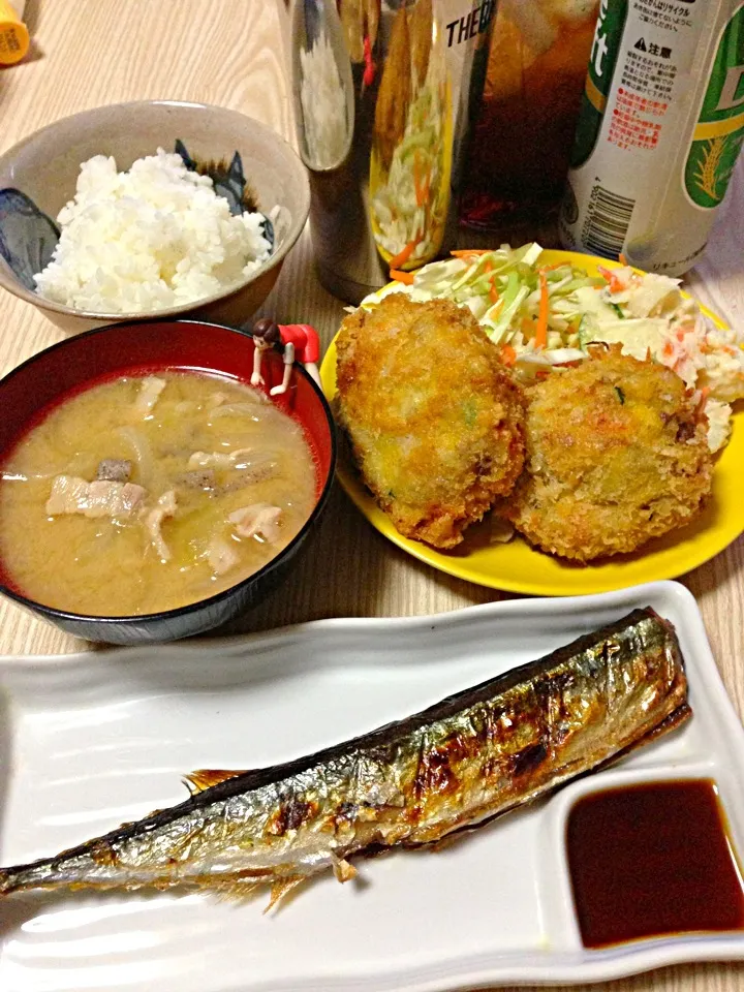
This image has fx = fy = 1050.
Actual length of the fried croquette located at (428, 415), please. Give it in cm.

close to 8.8 cm

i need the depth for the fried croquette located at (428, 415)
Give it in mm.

Estimated at 359 mm.

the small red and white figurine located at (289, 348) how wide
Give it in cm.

Probably around 2.4 cm.

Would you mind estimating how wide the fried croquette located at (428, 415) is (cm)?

Just about 6.1 cm.

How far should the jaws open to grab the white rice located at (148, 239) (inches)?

Best guess: 3.2 in.

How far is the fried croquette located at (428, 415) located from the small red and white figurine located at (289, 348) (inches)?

Just about 2.1 in.

